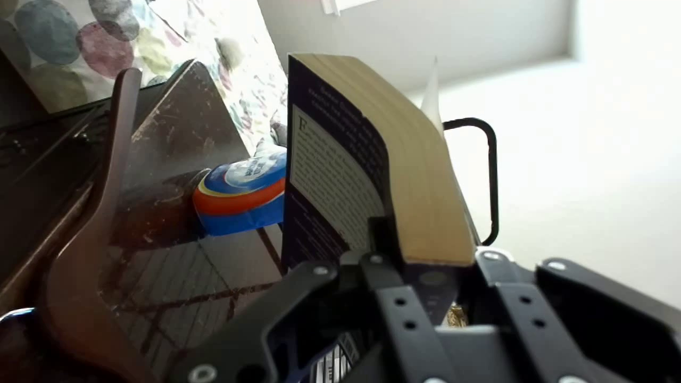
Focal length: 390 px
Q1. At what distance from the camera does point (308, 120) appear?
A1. 7.5 in

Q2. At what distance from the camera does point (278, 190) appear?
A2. 18.0 in

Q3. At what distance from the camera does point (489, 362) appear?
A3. 3.4 in

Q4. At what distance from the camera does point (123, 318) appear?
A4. 13.0 in

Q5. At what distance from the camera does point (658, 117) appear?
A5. 79.9 in

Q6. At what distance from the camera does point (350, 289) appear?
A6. 4.7 in

